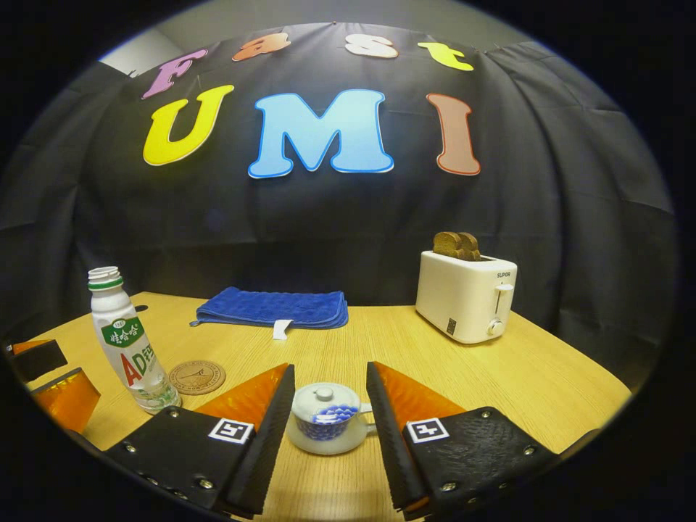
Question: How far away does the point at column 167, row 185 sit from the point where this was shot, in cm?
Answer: 47.6 cm

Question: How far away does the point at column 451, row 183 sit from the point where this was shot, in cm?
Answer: 55.6 cm

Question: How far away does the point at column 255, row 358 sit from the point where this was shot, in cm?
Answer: 30.1 cm

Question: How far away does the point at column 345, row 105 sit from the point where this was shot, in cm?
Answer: 49.4 cm

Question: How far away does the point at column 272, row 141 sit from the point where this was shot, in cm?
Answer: 48.7 cm

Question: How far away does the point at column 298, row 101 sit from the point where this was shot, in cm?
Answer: 47.8 cm

